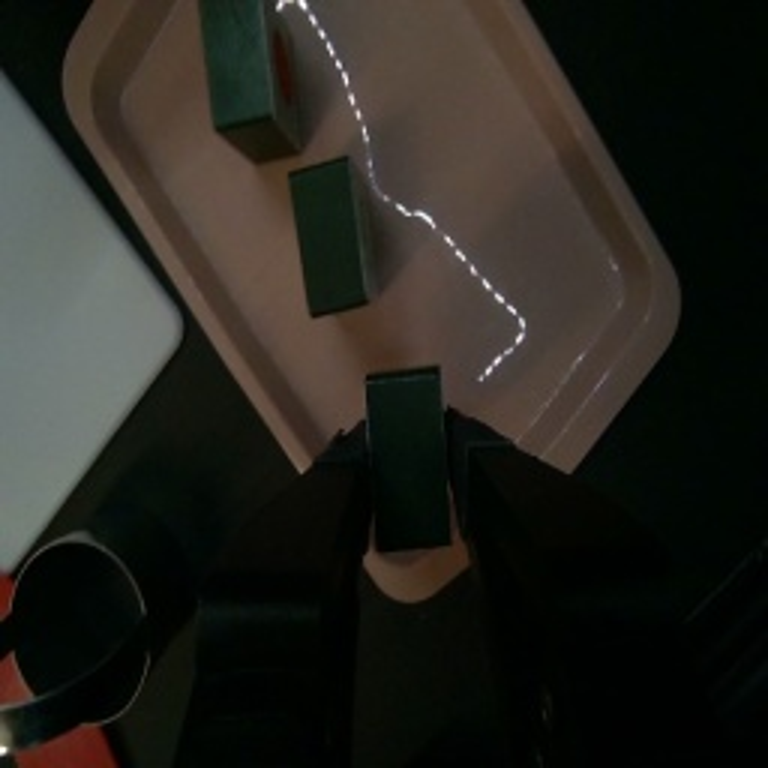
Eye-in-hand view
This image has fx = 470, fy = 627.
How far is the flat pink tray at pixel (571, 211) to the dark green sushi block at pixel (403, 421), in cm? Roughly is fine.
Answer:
about 11 cm
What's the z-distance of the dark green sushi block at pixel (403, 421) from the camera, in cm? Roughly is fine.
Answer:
about 12 cm
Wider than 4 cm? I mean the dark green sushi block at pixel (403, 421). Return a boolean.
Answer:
false
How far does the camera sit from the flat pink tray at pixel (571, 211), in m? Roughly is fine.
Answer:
about 0.19 m
